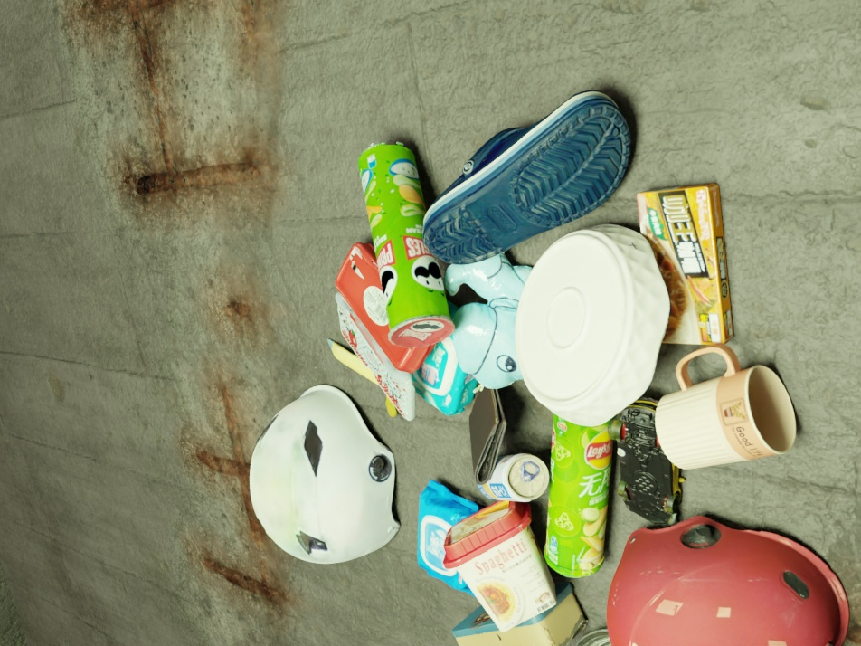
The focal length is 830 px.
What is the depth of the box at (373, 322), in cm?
103.0
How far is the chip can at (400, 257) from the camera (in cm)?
93.4
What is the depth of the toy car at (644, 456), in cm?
88.7
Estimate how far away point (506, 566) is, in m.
0.94
